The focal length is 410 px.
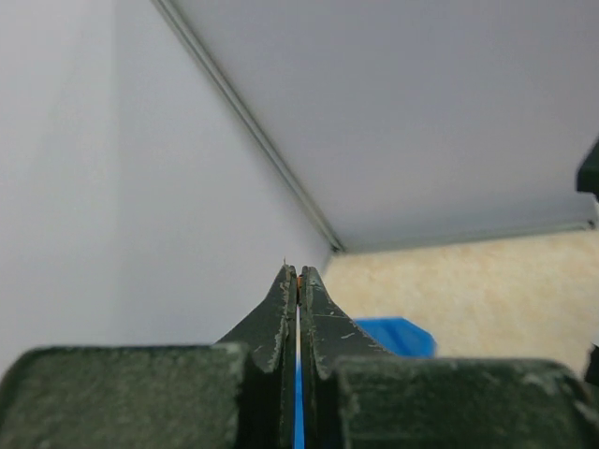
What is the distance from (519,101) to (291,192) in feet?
1.960

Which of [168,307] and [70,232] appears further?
[168,307]

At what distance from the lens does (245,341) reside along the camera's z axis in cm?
8.2

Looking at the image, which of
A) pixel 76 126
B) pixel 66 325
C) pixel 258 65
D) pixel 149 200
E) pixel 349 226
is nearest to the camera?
pixel 66 325

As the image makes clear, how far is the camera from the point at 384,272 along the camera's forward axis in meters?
1.025

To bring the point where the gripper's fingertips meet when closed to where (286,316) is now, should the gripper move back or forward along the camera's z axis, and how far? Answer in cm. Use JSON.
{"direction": "back", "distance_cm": 5.3}

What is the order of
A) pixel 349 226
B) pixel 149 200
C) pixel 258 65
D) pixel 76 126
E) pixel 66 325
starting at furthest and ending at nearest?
1. pixel 349 226
2. pixel 258 65
3. pixel 149 200
4. pixel 76 126
5. pixel 66 325

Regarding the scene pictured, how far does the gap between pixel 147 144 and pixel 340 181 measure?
48.9cm

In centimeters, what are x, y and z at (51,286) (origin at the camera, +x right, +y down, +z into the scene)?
(-39.9, 10.0, 64.4)

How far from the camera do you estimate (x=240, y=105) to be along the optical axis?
3.281 ft

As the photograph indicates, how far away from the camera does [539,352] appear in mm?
684

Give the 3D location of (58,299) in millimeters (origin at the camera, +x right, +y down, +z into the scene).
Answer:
(-391, 122, 650)

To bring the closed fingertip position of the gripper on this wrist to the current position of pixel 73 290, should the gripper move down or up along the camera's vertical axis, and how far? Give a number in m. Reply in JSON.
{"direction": "down", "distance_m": 0.091}

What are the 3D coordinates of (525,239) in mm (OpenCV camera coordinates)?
(487, 33, 867)

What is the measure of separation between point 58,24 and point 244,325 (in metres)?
0.831

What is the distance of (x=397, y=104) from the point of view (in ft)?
2.793

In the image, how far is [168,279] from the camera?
2.653 feet

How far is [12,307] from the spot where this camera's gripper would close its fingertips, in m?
0.632

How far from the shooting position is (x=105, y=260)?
71.6 centimetres

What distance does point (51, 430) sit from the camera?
30mm

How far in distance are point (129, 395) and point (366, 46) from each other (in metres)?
0.851

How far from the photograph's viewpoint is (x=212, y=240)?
907 mm

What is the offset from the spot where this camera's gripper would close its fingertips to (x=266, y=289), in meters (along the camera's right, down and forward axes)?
(-0.084, 0.144, 0.868)

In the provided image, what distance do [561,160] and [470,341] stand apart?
40.3 cm

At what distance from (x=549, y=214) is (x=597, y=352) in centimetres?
54.6

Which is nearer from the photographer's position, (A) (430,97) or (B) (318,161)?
(A) (430,97)

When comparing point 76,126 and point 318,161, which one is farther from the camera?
point 318,161
